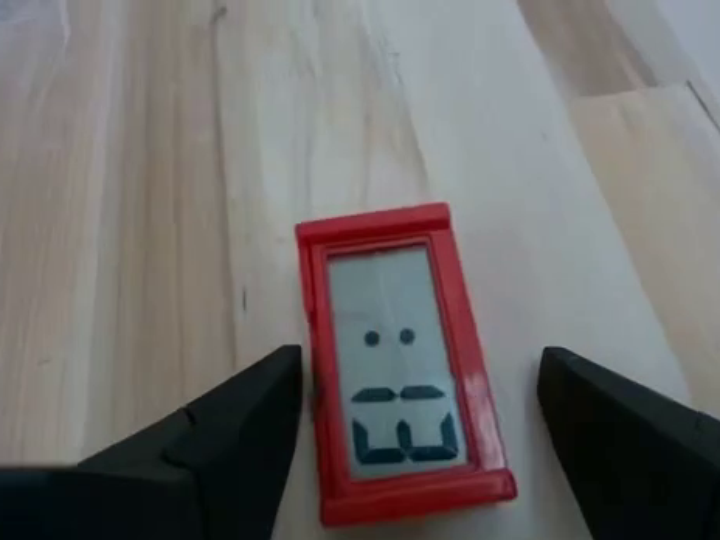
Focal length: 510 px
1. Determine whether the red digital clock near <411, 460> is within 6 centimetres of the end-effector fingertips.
yes
